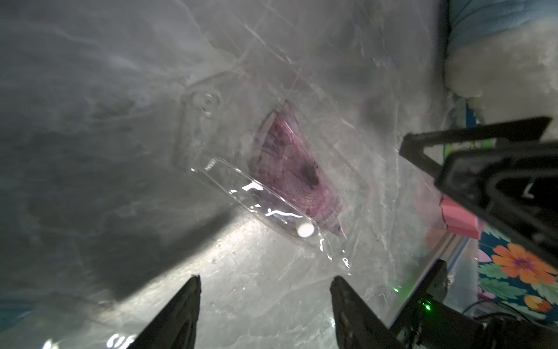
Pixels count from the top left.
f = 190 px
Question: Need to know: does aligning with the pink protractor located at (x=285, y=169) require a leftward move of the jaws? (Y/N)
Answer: N.

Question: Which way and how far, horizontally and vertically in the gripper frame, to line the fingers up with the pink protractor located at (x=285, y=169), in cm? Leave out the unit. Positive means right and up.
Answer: (1.2, 2.5)

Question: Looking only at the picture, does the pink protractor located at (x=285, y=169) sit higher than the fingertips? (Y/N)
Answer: Y.

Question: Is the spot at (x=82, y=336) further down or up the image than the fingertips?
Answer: Down.

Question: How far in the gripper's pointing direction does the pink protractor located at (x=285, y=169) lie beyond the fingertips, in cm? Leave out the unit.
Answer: 7.3

